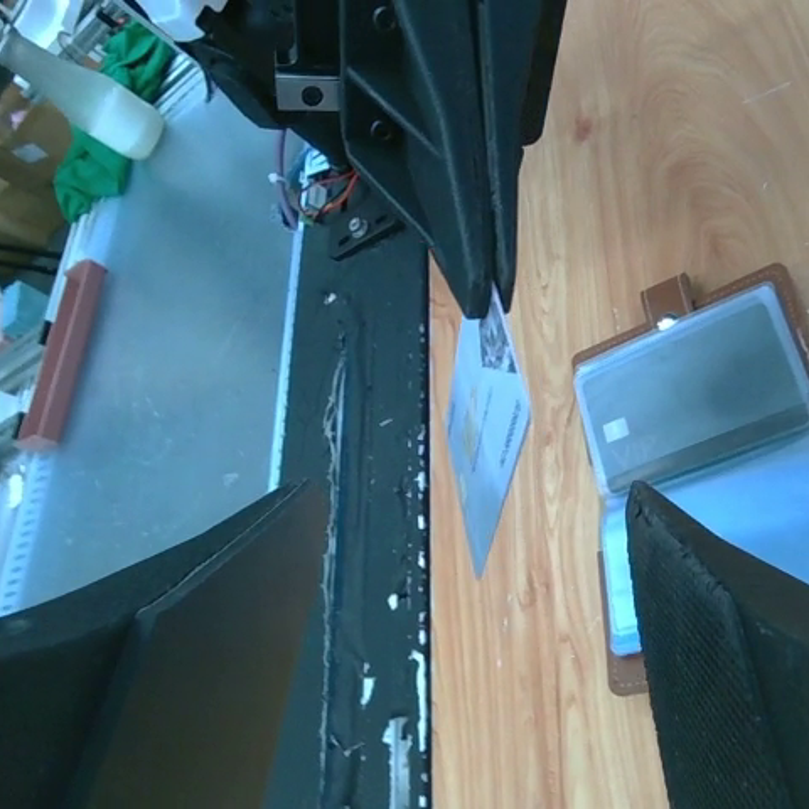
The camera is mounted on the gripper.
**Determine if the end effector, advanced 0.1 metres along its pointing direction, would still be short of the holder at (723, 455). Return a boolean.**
false

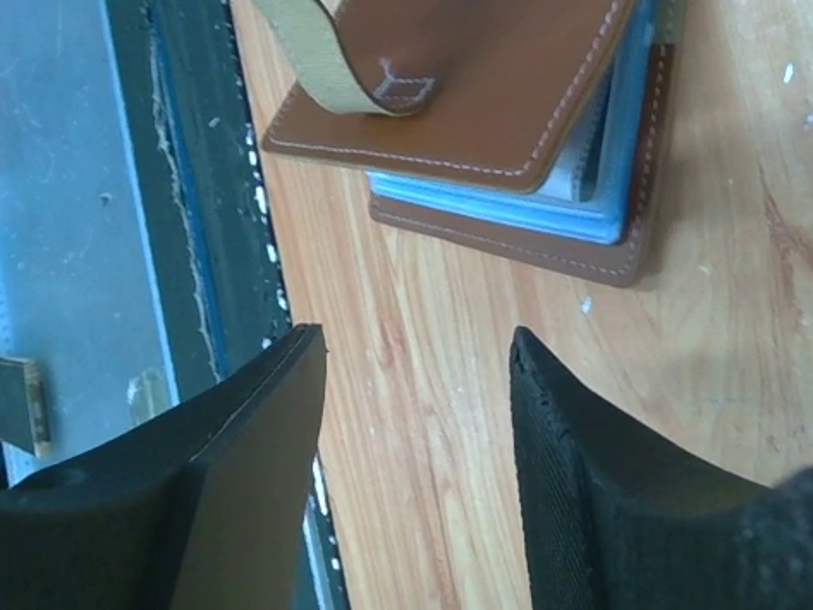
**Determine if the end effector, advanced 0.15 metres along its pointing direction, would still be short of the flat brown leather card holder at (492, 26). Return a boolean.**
false

